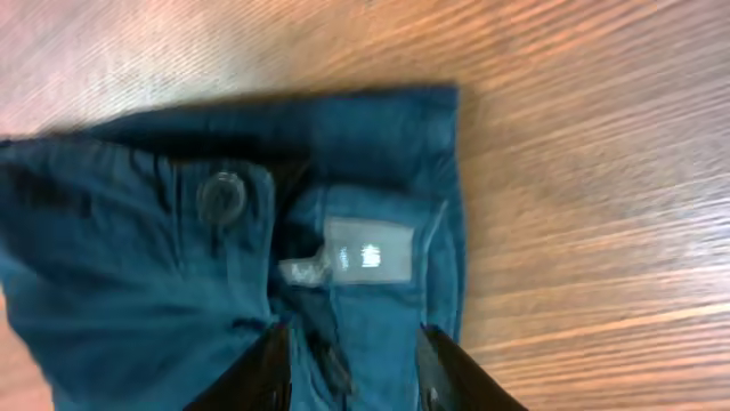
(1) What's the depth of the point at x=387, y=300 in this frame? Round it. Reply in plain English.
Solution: Depth: 0.17 metres.
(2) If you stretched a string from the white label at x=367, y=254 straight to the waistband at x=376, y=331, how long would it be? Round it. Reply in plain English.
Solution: That's roughly 0.04 metres.
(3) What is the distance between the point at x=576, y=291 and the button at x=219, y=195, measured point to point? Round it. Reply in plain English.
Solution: Around 0.17 metres.
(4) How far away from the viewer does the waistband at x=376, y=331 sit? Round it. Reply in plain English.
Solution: It's about 0.18 metres away.
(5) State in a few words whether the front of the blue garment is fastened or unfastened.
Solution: Unfastened
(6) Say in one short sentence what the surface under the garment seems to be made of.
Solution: The surface seems to be made of wood.
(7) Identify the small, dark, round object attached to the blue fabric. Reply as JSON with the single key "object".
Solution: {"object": "button"}
